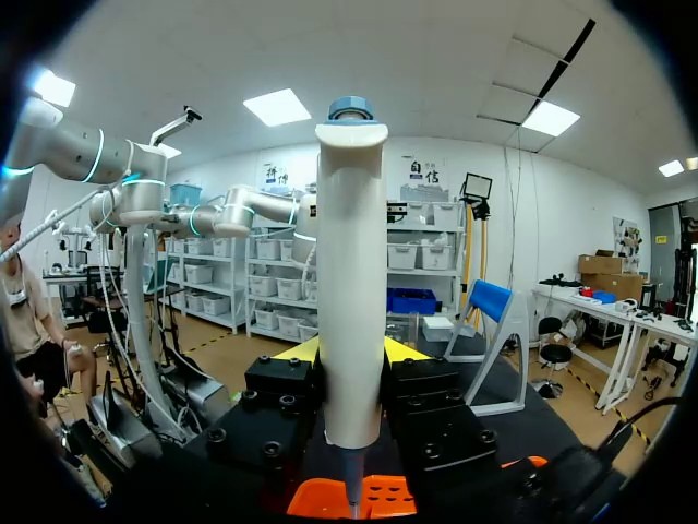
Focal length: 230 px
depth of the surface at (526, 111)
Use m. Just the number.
1.55
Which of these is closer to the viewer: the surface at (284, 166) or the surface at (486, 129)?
surface at (486, 129)
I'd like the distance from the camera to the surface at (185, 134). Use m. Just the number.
2.30
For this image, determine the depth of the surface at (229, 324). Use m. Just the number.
2.57
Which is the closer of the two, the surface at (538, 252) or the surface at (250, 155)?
surface at (538, 252)
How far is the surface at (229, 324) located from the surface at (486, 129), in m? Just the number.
4.04
